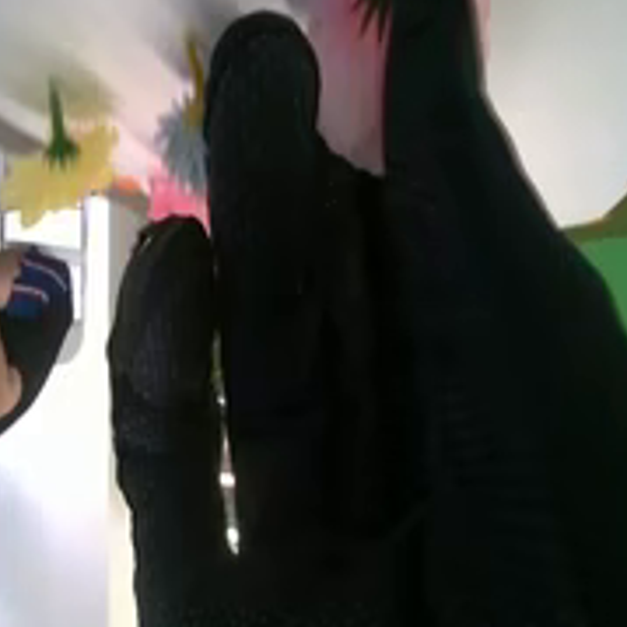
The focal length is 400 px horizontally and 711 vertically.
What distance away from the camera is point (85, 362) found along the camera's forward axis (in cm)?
274.3

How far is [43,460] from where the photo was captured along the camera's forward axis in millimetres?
2759

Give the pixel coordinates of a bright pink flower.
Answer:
(173, 197)

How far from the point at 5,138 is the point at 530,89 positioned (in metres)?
0.242

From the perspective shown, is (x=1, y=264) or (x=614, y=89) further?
(x=1, y=264)

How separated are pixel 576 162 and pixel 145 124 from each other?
235 mm

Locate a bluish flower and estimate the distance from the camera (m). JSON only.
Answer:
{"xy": [180, 148], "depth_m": 0.140}

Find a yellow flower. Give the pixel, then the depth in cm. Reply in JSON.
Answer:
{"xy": [61, 173], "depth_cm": 15.5}

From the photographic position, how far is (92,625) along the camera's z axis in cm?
263.2

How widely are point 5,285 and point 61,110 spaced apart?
96.05 inches

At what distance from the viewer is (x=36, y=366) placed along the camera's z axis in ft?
7.083

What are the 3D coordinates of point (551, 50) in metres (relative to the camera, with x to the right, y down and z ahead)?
(0.088, -0.055, 0.143)

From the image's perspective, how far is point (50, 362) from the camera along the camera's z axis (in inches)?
87.33

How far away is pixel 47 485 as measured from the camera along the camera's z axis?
274.6 cm

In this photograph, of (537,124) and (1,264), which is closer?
(537,124)

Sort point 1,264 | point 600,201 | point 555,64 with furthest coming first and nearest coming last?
1. point 1,264
2. point 600,201
3. point 555,64

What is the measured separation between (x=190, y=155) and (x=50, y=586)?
3.279 metres

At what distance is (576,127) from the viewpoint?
192mm

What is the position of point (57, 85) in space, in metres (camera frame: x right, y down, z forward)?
(-0.099, -0.050, 0.155)

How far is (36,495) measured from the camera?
2.758 meters
